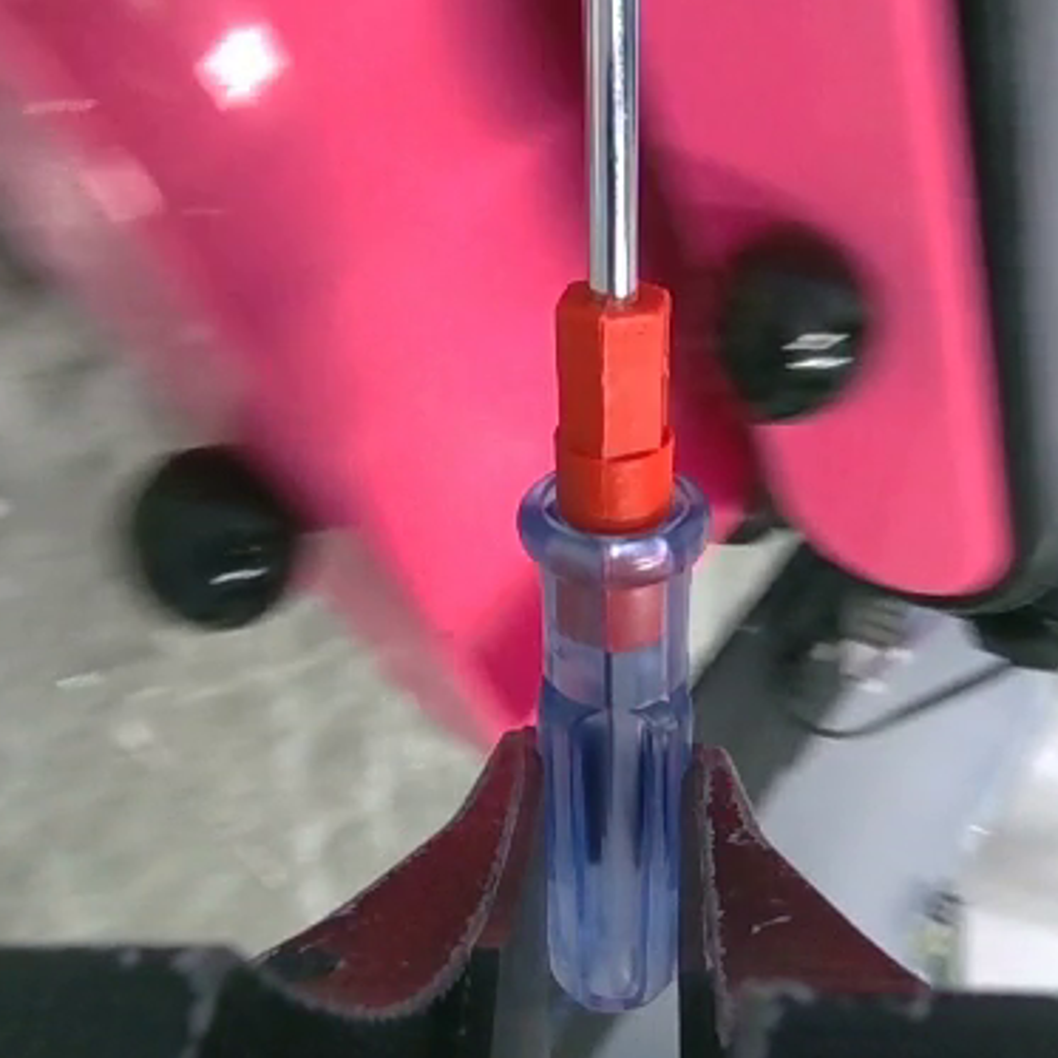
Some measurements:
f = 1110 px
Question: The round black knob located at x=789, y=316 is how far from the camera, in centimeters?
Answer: 16.7 cm, roughly.

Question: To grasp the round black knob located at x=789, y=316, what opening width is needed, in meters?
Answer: Somewhere near 0.023 m.

